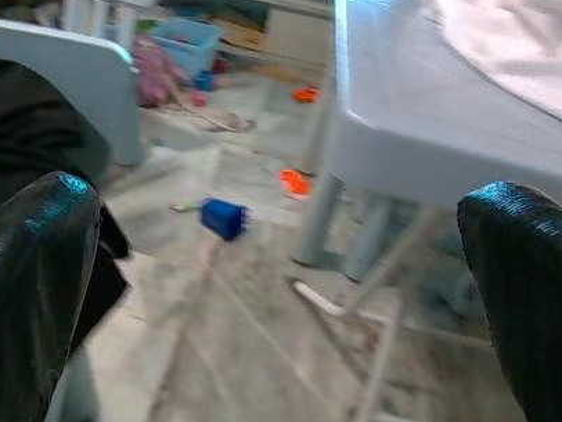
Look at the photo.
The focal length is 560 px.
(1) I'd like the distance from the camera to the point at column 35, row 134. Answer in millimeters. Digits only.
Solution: 551
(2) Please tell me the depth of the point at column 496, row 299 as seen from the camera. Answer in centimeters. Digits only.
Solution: 9.6
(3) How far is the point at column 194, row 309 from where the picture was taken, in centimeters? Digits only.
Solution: 127.1
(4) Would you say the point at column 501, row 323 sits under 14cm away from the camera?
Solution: yes
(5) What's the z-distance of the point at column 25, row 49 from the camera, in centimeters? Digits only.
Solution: 64.9
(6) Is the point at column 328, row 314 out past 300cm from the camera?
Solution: no
